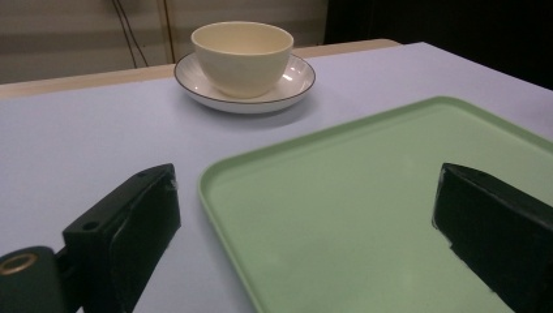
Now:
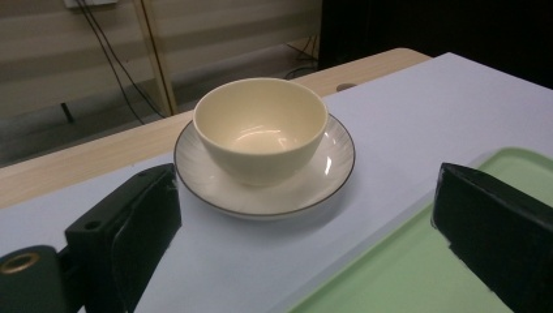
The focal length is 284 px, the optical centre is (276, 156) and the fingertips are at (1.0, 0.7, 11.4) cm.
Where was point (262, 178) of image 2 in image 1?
[241, 86]
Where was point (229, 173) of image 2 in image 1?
[217, 82]
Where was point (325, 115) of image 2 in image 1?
[290, 42]
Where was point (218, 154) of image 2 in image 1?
[209, 60]
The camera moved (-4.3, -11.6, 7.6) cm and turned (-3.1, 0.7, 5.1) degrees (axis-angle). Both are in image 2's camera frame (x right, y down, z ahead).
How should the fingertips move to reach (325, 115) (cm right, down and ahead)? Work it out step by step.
Same point in image 1: (290, 42)
Lens distortion: small
Without the rotation = (290, 42) rotated by (3.1, -0.7, -5.1) degrees = (276, 23)
Parallax in y = 23 − 115 = -92 px
Pixels from centre = 23 − 156 = -133 px
Depth = (focal length × move down − pixels from centre × move ahead) / parallax = (284 × (-11.6) − (-133) × 7.6) / (-92) = (-3294.4 − (-1010.8)) / (-92) = -2283.6 / (-92) = 24.8 cm
Right of the camera = (x − centre x) × depth / focal length = (325 − 276) × 24.8 / 284 = 4.3 cm
Down from the camera = (y − centre y) × depth / focal length = (115 − 156) × 24.8 / 284 = -3.6 cm
Offset = (right, down, depth) − fingertips = (4.3, -3.6, 24.8) − (1.0, 0.7, 11.4) = (3.3, -4.3, 13.4) cm
Is that point where the fingertips would close? no
